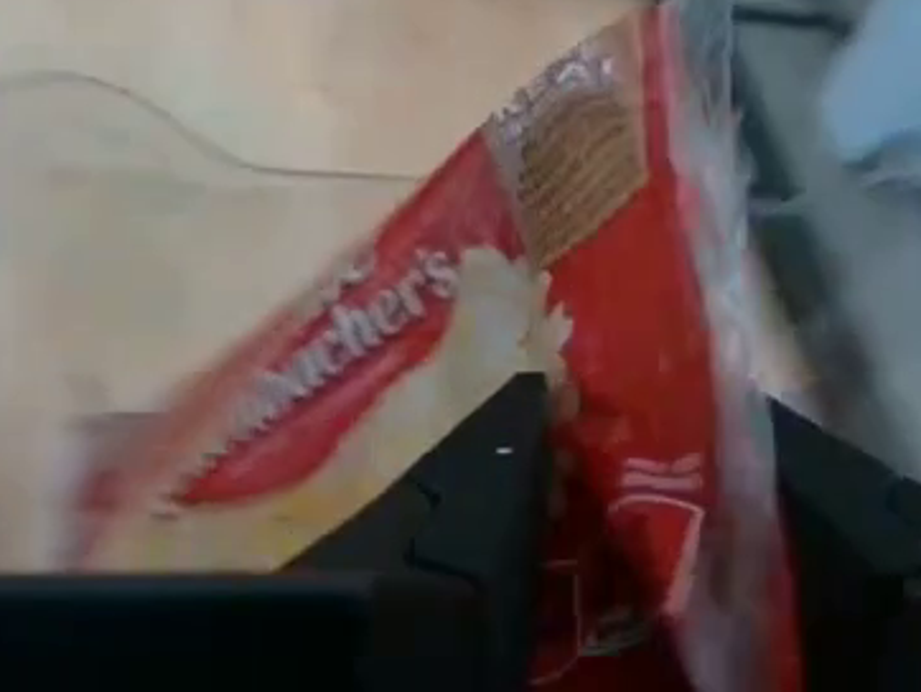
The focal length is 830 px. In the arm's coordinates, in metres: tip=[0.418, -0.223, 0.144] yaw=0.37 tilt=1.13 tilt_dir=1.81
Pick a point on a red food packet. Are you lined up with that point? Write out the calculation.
Red food packet: pixel (555, 263)
Spot straight below the gripper: (620, 406)
Error right in the image ≈ -0.015 m
Error up in the image ≈ 0.007 m
Image right, in the arm's axes = (cos(yaw), sin(yaw)) = (cos(0.37), sin(0.37)) = (0.932, 0.362)
Image up, in the arm's axes = (-sin(yaw), cos(yaw)) = (-0.362, 0.932)
Move = error right · image right + error up · image up = -0.015 · (0.932, 0.362) + 0.007 · (-0.362, 0.932) = (-0.017, 0.001) m
Goal = tip + move = (0.418, -0.223) + (-0.017, 0.001) = (0.401, -0.222) m
Distance to move = √((-0.017)² + 0.001²) = 0.017 m
Lined up (within 0.02 m)? 0.017 < 0.02, so yes
